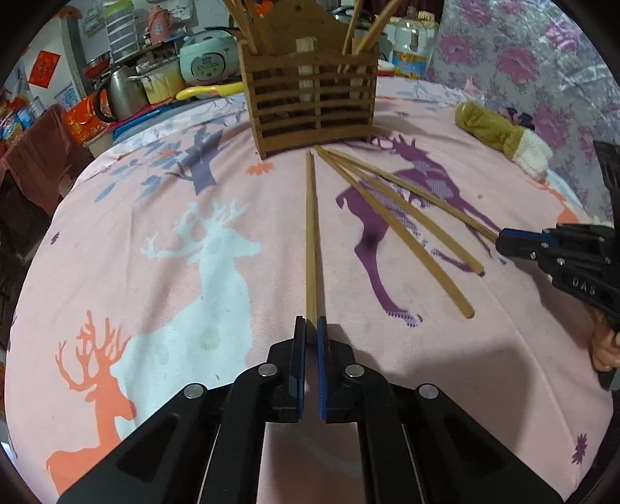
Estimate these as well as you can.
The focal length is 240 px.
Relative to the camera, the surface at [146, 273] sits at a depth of 153 mm.
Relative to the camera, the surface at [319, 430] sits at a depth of 97 mm.
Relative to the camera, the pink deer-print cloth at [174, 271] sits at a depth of 154 mm.
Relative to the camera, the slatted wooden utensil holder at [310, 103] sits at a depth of 211 mm.
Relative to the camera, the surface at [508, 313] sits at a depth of 128 mm.
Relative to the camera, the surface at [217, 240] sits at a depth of 170 mm.
